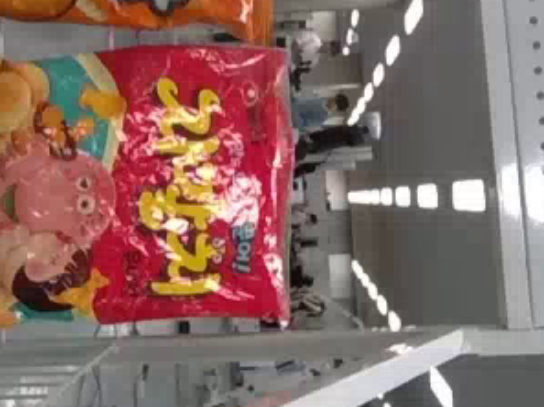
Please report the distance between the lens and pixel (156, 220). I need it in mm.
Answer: 429
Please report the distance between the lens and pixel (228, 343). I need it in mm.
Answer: 473
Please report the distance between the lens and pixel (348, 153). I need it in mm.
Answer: 4200
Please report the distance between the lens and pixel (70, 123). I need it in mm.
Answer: 404
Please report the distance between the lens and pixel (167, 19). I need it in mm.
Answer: 437
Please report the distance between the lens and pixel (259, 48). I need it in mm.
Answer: 468
